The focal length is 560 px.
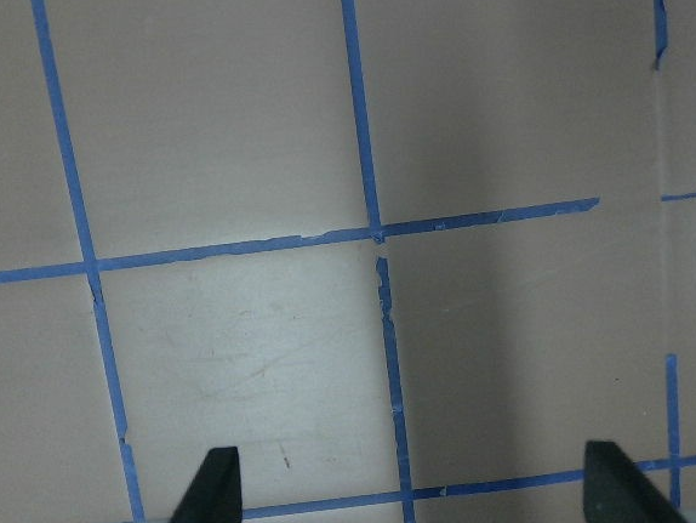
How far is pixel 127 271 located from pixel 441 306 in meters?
0.27

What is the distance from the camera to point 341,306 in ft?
1.57

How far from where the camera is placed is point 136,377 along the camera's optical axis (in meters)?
0.49

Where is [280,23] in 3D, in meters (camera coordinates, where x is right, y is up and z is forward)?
(-0.053, 0.187, 0.440)

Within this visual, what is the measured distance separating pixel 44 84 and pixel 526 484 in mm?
529

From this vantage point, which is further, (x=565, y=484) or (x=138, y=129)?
(x=565, y=484)

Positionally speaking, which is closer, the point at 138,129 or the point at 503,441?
the point at 138,129

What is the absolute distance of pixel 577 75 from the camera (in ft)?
1.45

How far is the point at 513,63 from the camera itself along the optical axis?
443 millimetres

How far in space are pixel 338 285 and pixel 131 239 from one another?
0.18 m

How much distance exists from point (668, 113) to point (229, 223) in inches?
14.54

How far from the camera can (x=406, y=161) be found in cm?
45.7

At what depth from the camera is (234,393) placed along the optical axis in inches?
19.38

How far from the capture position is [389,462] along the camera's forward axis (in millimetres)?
501

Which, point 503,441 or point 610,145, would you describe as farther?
point 503,441

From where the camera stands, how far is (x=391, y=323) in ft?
1.57

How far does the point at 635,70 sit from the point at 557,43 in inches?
2.68

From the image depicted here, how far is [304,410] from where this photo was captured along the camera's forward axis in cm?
49.4

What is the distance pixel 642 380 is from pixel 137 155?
0.47 meters

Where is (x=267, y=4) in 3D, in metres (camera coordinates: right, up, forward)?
(-0.063, 0.201, 0.438)

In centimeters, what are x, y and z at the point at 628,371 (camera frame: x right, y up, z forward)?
(24.4, -9.6, 48.3)
